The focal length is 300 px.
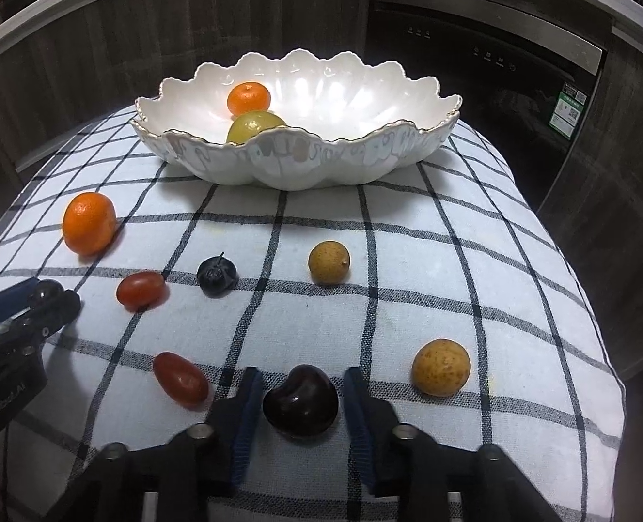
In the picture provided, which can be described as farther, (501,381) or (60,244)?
(60,244)

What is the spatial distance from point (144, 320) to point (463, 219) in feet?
0.726

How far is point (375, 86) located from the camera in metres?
0.303

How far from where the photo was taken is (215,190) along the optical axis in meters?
0.217

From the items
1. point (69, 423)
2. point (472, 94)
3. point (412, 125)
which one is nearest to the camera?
point (69, 423)

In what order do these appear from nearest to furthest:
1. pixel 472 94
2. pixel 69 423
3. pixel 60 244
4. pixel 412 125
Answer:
pixel 69 423, pixel 412 125, pixel 60 244, pixel 472 94

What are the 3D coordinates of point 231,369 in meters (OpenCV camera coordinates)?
(-0.041, 0.049, 0.125)

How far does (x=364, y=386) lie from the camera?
0.320 ft

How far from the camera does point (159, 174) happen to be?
0.234 metres

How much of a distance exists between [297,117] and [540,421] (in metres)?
0.336

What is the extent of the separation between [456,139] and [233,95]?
250 millimetres

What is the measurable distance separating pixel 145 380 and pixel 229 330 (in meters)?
0.050

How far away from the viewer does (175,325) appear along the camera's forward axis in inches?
5.44

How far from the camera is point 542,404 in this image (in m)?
0.110

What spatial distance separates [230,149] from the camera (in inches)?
5.83

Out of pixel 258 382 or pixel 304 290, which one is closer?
pixel 258 382

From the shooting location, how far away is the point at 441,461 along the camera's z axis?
0.188 ft

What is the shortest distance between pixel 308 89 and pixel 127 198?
0.246m

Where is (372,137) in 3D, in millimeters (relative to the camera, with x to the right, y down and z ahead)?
(28, -66, 148)

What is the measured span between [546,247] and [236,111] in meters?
0.315

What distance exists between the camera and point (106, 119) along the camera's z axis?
13.57 inches

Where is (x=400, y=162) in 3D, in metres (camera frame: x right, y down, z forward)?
(0.054, -0.068, 0.193)

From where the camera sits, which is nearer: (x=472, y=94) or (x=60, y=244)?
(x=60, y=244)
